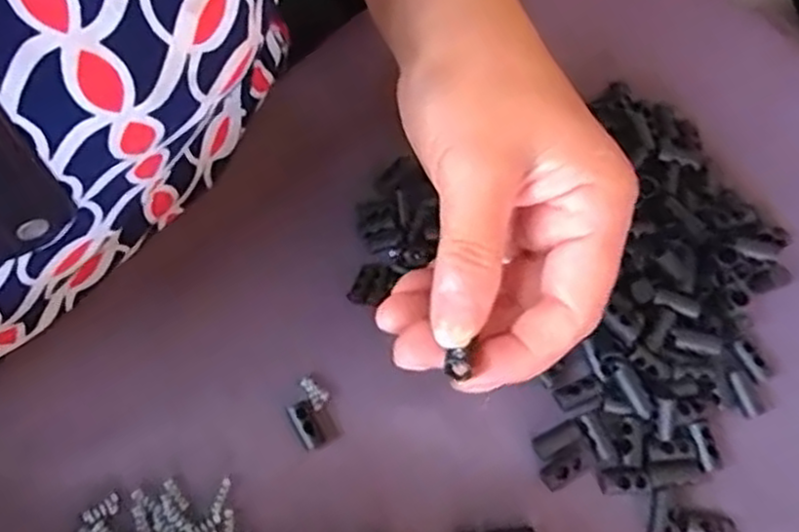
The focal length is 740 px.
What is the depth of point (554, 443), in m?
0.29
